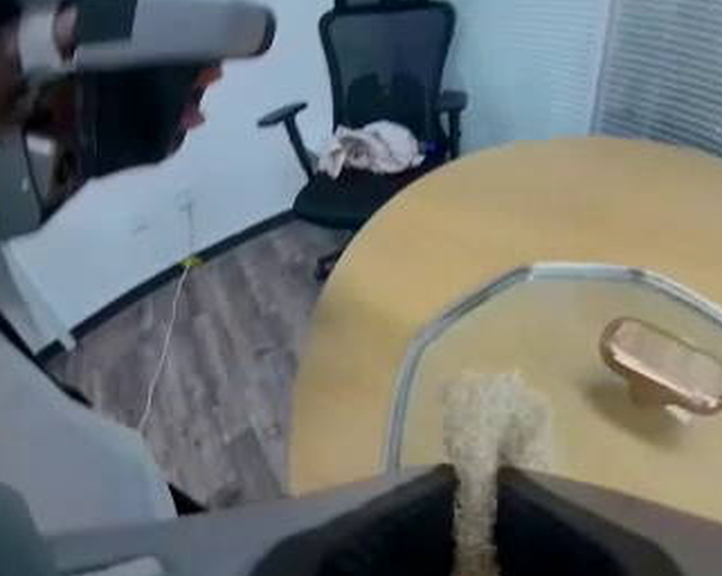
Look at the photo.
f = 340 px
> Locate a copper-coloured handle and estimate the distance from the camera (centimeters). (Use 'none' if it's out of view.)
(666, 367), 12 cm
